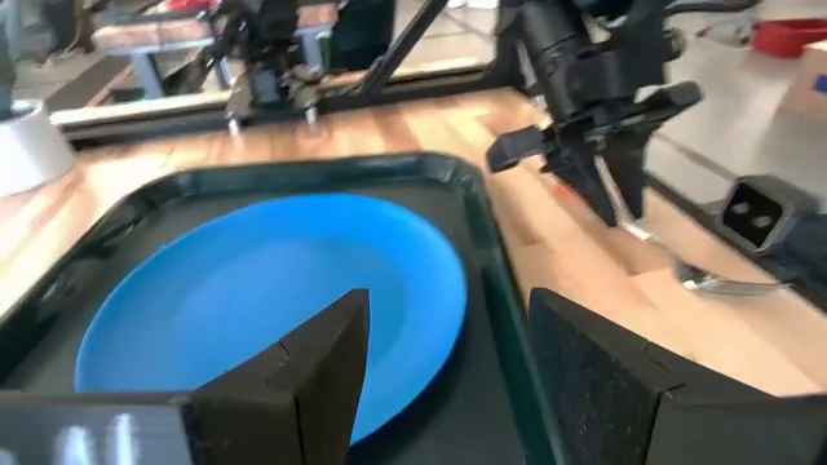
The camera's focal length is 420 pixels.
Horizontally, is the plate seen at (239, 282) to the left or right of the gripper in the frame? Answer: left
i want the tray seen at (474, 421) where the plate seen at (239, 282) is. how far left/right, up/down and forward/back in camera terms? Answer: left by 169 mm, up by 65 mm and forward by 98 mm
